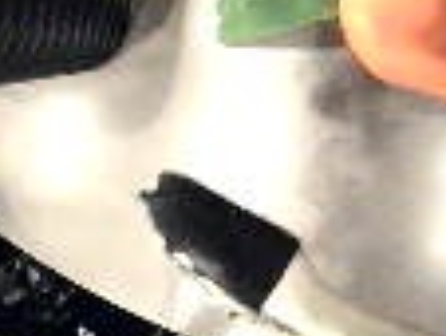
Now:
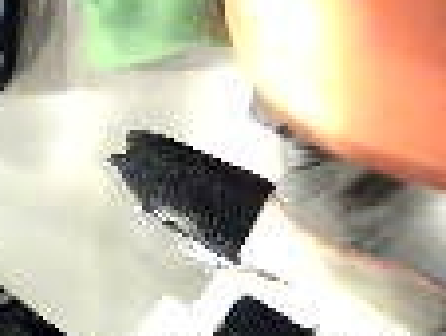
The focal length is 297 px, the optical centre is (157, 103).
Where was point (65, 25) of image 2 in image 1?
[178, 11]
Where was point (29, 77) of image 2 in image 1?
[133, 52]
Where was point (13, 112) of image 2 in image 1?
[108, 83]
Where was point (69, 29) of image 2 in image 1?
[182, 14]
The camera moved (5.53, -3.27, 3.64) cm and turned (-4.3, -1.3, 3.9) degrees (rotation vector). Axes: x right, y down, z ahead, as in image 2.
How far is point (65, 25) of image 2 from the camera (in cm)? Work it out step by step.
In image 1: (178, 11)
Lens distortion: small
Without the rotation = (178, 11) rotated by (4.3, 1.3, -3.9) degrees = (178, -16)
Parallax in x = 178 - 65 = 113 px
Pixels from centre = 178 - 157 = 21 px
Depth = (focal length · move right - pixels from centre · move ahead) / parallax = (297 · 5.53 - 21 · 3.64) / 113 = (1642.41 - 76.44) / 113 = 1565.97 / 113 = 13.9 cm
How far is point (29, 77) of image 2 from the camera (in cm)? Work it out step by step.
In image 1: (133, 52)
Lens distortion: too large to triangulate
Depth by eye ≈ 15.3 cm
